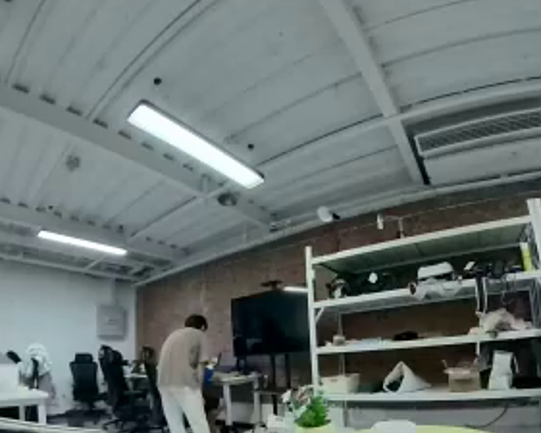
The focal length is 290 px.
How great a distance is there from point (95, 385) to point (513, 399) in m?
6.433

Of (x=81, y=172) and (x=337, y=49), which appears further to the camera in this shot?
(x=81, y=172)

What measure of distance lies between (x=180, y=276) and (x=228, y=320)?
1.636m

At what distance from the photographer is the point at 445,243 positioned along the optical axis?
236.9 cm

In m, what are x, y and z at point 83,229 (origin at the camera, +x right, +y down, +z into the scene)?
(-2.933, 0.058, 4.465)

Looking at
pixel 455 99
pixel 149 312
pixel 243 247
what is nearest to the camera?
pixel 455 99

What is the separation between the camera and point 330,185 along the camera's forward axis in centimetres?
378.9

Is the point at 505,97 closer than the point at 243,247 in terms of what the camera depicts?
Yes

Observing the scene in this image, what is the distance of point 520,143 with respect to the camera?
2194 mm

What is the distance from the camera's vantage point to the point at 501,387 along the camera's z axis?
1456 millimetres

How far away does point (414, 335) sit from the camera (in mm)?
2108

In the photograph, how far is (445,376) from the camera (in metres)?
2.200

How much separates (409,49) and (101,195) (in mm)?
3810

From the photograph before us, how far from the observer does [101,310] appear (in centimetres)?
579.8

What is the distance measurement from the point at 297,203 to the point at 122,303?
4.622 m

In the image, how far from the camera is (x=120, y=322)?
19.464 feet

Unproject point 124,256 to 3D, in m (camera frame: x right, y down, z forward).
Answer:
(-2.842, 0.647, 5.568)

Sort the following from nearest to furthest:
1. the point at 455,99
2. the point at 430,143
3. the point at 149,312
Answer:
1. the point at 455,99
2. the point at 430,143
3. the point at 149,312

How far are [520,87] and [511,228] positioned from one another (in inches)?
45.86

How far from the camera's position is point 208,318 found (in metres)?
4.529

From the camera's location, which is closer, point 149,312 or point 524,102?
point 524,102

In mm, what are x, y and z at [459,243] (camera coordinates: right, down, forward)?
(1706, 157, 2348)

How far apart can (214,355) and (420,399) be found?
329.1 centimetres
